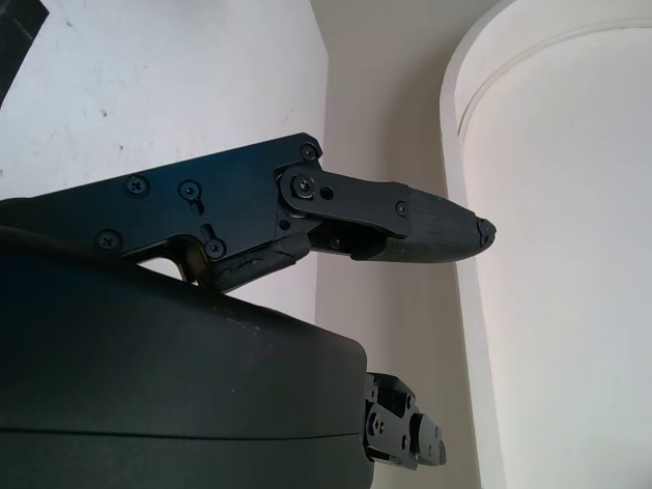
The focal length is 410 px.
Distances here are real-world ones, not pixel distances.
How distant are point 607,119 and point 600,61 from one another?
0.130 metres

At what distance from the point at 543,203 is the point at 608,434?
13.10 inches

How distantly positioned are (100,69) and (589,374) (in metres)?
0.630

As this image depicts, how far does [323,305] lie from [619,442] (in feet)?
1.475

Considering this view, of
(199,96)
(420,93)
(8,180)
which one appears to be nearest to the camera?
(8,180)

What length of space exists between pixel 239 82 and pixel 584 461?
2.067 ft

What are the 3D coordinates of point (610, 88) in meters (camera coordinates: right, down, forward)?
(0.481, -0.264, 0.676)

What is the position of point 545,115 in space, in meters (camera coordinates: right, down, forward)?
(0.385, -0.226, 0.702)

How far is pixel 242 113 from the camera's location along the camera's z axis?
19.70 inches

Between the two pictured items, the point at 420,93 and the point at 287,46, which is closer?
the point at 287,46

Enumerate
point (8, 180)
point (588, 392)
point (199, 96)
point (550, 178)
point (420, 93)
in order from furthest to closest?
point (420, 93)
point (550, 178)
point (588, 392)
point (199, 96)
point (8, 180)

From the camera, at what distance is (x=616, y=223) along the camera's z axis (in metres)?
0.587

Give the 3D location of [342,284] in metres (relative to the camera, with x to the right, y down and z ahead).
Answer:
(0.029, 0.070, 0.720)

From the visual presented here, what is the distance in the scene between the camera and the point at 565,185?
2.086 ft

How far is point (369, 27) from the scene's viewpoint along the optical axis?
1.008 metres

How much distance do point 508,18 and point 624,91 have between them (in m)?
0.237

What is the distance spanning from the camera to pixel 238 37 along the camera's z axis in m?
0.507

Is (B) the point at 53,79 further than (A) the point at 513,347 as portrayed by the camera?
No

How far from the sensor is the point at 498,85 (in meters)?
0.774

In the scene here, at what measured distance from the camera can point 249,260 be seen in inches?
3.19

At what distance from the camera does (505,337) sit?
1.908 feet

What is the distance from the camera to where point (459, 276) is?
0.545m

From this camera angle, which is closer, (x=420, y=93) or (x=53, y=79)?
(x=53, y=79)
